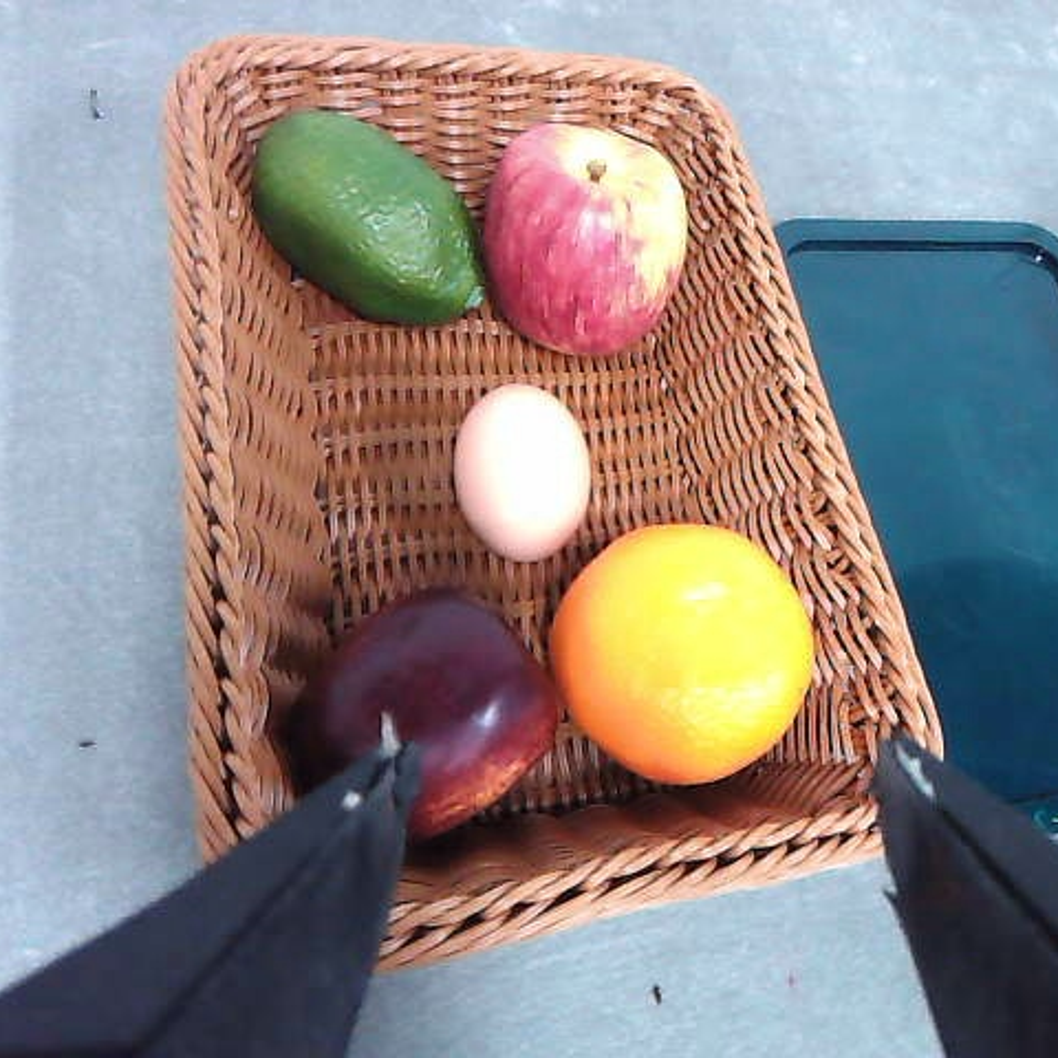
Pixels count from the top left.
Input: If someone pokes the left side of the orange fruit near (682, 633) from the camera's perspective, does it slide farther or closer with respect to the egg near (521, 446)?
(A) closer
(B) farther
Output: B
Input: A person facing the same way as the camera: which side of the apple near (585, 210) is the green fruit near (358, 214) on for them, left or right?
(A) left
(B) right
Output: A
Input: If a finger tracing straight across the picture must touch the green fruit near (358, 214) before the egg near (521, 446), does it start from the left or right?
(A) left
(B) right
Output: A
